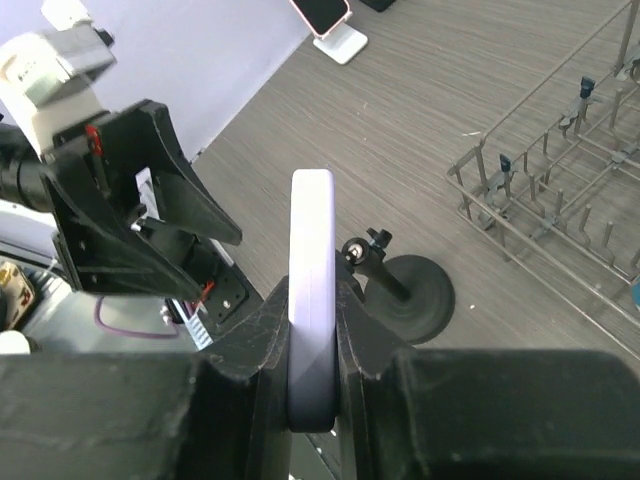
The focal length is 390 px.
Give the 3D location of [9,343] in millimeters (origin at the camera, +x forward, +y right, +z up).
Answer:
(737, -594, -198)

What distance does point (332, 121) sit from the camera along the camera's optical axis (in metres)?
0.66

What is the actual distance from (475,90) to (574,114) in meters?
0.18

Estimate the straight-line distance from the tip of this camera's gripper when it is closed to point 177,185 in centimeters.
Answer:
20.2

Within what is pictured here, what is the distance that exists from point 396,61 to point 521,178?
30.0 cm

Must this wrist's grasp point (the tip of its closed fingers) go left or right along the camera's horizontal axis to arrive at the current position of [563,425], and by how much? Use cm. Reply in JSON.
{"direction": "right", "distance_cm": 2.2}

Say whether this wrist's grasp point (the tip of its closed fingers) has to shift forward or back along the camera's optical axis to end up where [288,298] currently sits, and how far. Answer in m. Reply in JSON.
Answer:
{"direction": "back", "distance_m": 0.041}

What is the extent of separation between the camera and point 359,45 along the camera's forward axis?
687mm

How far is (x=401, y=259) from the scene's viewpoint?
0.49m

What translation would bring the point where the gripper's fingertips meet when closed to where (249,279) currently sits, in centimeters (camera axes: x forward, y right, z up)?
(46.1, -10.9, -4.4)

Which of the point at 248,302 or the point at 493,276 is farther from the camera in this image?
the point at 248,302

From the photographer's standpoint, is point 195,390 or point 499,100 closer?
point 195,390

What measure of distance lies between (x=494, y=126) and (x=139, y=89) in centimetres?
63.6

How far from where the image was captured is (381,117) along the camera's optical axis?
0.61 m

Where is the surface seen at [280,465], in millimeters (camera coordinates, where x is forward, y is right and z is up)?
(82, -9, -48)

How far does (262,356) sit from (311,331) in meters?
0.02

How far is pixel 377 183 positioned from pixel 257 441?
529mm

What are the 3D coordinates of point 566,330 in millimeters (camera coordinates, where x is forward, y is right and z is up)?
(399, 252, -94)

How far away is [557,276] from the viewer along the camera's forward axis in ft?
1.38

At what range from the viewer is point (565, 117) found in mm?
401

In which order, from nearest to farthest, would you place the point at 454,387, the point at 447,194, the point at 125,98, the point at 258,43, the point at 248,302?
the point at 454,387, the point at 447,194, the point at 248,302, the point at 125,98, the point at 258,43

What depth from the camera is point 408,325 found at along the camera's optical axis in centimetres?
45.6

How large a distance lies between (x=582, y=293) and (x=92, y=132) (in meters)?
0.47

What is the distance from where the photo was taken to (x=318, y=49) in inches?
29.29

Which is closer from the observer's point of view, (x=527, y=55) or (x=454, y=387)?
(x=454, y=387)

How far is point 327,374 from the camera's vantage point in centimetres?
9.5

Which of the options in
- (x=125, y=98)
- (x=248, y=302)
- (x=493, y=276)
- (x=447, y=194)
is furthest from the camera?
(x=125, y=98)
